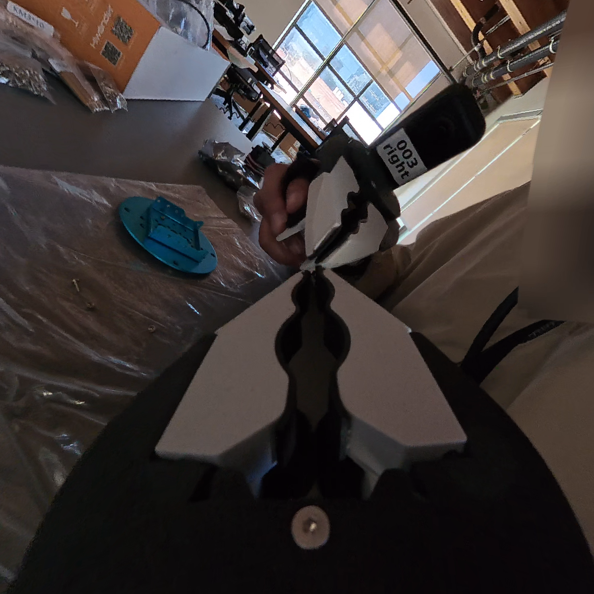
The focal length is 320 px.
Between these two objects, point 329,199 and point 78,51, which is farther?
point 78,51

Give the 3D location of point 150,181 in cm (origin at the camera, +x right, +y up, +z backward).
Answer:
(-12.9, 10.3, -30.2)

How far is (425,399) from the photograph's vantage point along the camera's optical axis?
7.3 centimetres

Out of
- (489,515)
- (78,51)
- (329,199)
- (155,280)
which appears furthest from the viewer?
(78,51)

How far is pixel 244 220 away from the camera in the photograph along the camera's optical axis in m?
0.404

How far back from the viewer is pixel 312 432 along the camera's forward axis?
22.9 cm

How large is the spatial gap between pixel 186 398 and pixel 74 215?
0.185 metres

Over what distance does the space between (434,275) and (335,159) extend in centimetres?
21.3

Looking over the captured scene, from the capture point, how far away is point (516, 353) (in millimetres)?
256

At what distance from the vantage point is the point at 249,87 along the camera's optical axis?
4.035 meters

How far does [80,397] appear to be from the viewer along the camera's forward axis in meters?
0.142

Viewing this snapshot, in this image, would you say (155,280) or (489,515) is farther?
(155,280)

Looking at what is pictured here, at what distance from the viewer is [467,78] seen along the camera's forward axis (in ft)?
15.959

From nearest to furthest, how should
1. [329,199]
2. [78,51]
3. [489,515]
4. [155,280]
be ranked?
[489,515]
[329,199]
[155,280]
[78,51]

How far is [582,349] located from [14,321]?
33.8 cm

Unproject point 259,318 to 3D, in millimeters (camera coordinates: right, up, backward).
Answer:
(-11, -7, -103)

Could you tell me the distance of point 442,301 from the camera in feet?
1.087

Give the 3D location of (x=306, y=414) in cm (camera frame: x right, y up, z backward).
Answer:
(0.8, -8.7, -23.7)

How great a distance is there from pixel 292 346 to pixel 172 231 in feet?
0.654

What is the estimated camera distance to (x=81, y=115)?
293mm

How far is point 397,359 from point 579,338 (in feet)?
0.775

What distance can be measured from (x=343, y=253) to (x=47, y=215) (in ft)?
0.550
